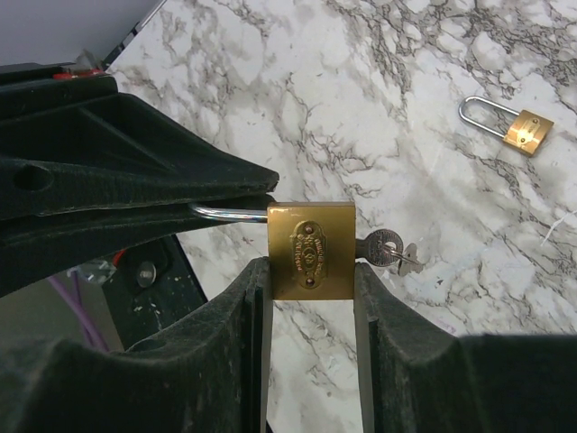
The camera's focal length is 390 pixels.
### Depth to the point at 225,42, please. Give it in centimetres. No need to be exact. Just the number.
48

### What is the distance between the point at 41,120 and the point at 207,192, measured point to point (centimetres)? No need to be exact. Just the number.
6

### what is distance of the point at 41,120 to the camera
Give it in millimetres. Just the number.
144

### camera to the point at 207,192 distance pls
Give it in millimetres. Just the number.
147

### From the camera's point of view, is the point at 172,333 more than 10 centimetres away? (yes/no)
no

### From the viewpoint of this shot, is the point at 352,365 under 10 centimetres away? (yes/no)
no

